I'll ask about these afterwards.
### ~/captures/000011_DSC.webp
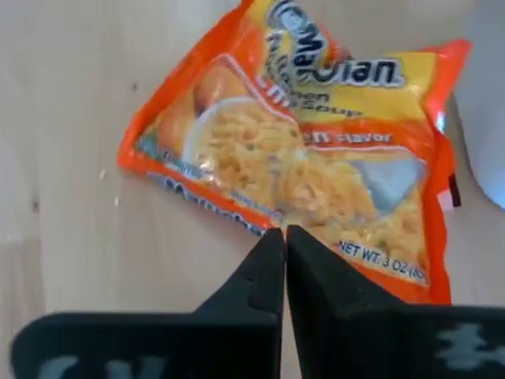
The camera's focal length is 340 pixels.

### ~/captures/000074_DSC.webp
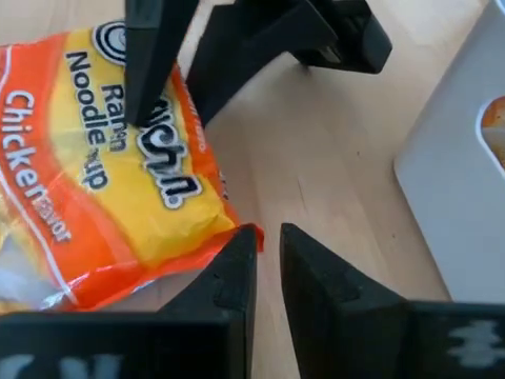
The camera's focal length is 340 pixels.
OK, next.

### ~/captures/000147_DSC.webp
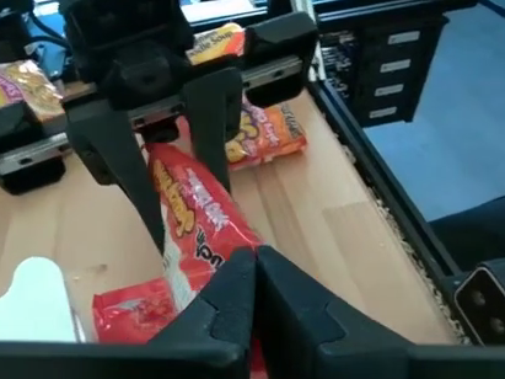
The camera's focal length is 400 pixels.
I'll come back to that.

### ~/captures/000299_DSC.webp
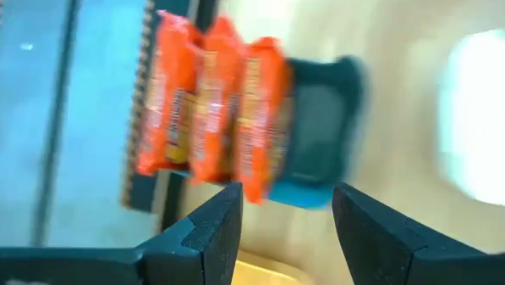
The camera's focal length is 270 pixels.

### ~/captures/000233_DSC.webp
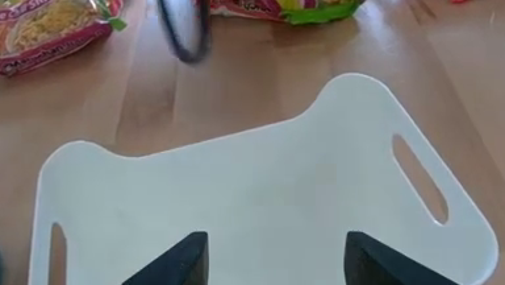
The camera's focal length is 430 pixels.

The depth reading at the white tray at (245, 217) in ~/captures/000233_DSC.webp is two hundred eighty-eight millimetres.
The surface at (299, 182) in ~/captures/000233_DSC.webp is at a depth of three hundred five millimetres.
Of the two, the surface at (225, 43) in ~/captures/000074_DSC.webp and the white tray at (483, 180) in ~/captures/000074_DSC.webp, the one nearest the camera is the white tray at (483, 180) in ~/captures/000074_DSC.webp.
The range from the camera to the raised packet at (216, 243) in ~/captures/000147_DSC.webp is one hundred twenty-four millimetres.
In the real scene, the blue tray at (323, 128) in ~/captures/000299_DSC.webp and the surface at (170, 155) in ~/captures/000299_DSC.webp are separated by one hundred seventy-two millimetres, point to point.
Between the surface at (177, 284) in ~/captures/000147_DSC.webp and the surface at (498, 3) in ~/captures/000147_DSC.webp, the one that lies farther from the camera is the surface at (498, 3) in ~/captures/000147_DSC.webp.
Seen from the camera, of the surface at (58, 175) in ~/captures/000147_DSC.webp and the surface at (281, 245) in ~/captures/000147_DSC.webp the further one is the surface at (281, 245) in ~/captures/000147_DSC.webp.
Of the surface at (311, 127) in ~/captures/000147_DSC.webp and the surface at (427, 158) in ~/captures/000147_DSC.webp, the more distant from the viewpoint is the surface at (427, 158) in ~/captures/000147_DSC.webp.
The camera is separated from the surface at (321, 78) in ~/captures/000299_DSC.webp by three hundred twelve millimetres.
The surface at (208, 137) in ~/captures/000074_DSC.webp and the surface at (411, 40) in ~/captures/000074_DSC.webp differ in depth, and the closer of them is the surface at (208, 137) in ~/captures/000074_DSC.webp.
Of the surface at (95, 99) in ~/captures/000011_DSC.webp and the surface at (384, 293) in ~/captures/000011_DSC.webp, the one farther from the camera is the surface at (95, 99) in ~/captures/000011_DSC.webp.
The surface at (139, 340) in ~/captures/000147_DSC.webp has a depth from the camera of two hundred fifty-two millimetres.
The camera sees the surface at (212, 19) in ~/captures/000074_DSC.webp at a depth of one hundred sixty-two millimetres.
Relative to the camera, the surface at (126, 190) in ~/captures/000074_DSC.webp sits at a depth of one hundred nineteen millimetres.
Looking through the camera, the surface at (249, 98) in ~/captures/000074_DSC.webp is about one hundred eighty-nine millimetres away.
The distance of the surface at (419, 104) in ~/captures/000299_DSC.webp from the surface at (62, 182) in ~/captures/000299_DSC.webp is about one thousand six hundred fifty-five millimetres.
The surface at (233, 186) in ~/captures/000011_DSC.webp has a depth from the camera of one hundred twenty-nine millimetres.
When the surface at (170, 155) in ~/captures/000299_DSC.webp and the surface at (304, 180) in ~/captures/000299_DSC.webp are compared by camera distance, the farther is the surface at (304, 180) in ~/captures/000299_DSC.webp.
